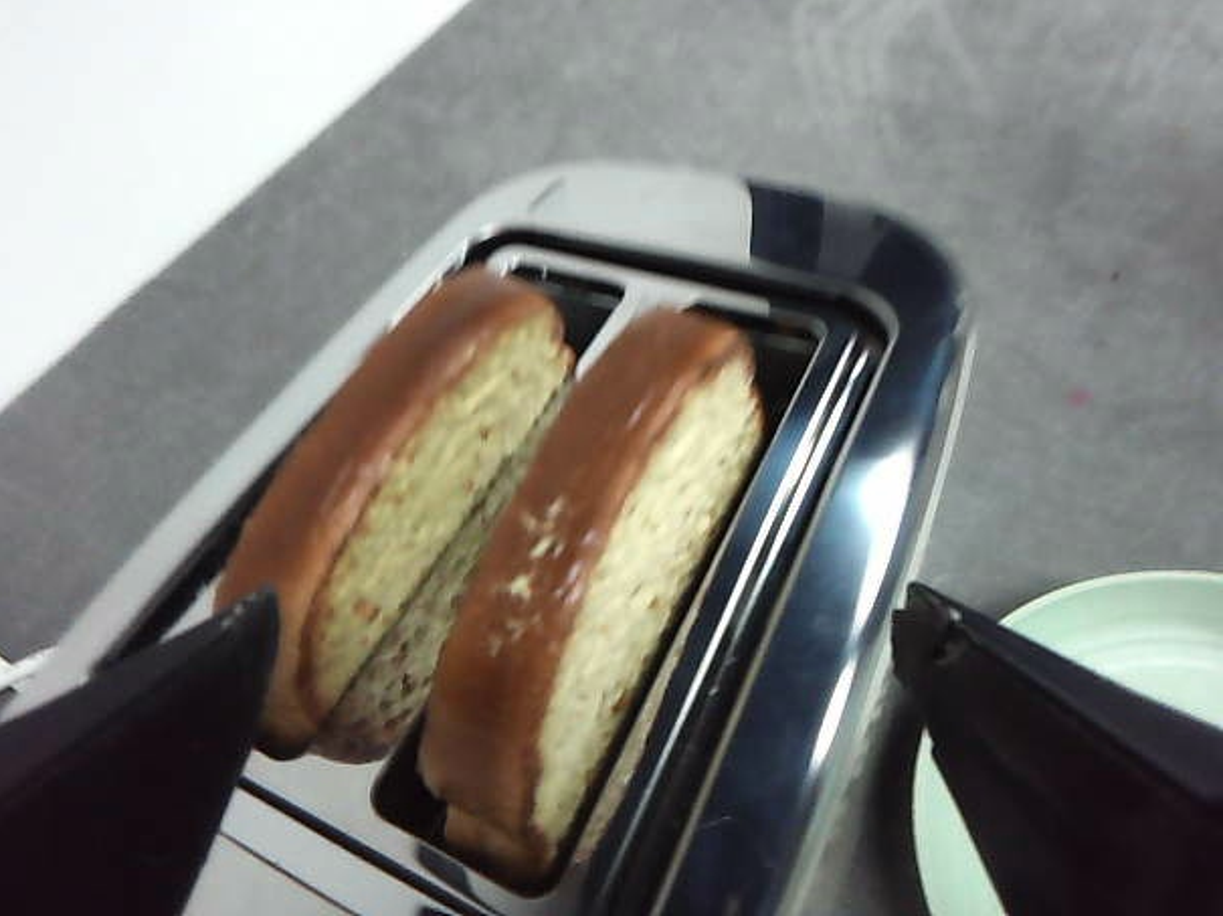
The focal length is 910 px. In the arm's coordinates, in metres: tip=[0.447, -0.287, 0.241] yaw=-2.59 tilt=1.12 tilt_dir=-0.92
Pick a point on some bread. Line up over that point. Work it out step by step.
Bread: at (601, 540)
Spot straight below the gripper: (606, 659)
Gap right in the image ≈ 0.002 m
Gap up in the image ≈ 0.014 m
Image right, in the arm's axes = (cos(yaw), sin(yaw)) = (cos(-2.59), sin(-2.59)) = (-0.852, -0.524)
Image up, in the arm's axes = (-sin(yaw), cos(yaw)) = (0.524, -0.852)
Move = gap right * image right + gap up * image up = 0.002 * (-0.852, -0.524) + 0.014 * (0.524, -0.852) = (0.006, -0.013) m
Goal = tip + move = (0.447, -0.287) + (0.006, -0.013) = (0.453, -0.300) m
Length of the move = sqrt(0.006^2 + (-0.013)^2) = 0.014 m
Lined up before the move (within 0.02 m)? 0.014 < 0.02, so yes
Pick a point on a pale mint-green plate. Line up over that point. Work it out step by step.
Pale mint-green plate: at (1139, 627)
Spot straight below the gripper: (606, 659)
Gap right in the image ≈ 0.159 m
Gap up in the image ≈ 0.105 m
Image right, in the arm's axes = (cos(yaw), sin(yaw)) = (cos(-2.59), sin(-2.59)) = (-0.852, -0.524)
Image up, in the arm's axes = (-sin(yaw), cos(yaw)) = (0.524, -0.852)
Move = gap right * image right + gap up * image up = 0.159 * (-0.852, -0.524) + 0.105 * (0.524, -0.852) = (-0.080, -0.173) m
Goal = tip + move = (0.447, -0.287) + (-0.080, -0.173) = (0.367, -0.460) m
Length of the move = sqrt((-0.080)^2 + (-0.173)^2) = 0.191 m
Lined up before the move (within 0.02 m)? 0.191 >= 0.02, so no
